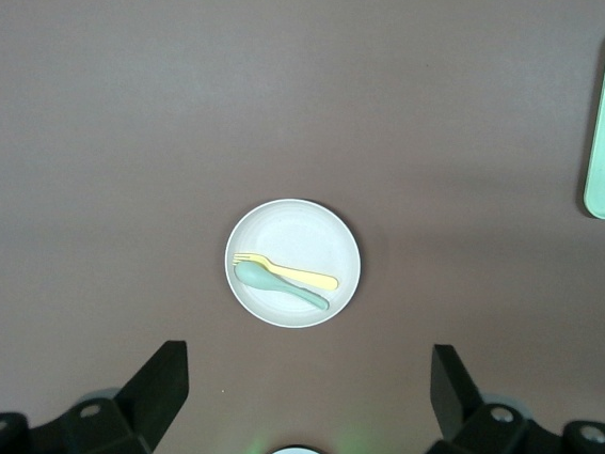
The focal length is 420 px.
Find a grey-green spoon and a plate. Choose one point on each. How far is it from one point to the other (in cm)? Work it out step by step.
Grey-green spoon: pixel (251, 274), depth ≈ 61.5 cm
Plate: pixel (293, 231), depth ≈ 62.0 cm
Gap in the image plane ≈ 8.9 cm
Depth gap = 62.0 − 61.5 = 0.5 cm
Total distance = √(gap in the image plane² + depth gap²) = √(8.9² + 0.5²) = 8.9 cm
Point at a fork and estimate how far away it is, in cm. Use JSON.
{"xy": [322, 281], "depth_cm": 63.1}
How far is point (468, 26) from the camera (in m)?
0.55
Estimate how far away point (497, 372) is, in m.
0.66
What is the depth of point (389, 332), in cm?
65.2
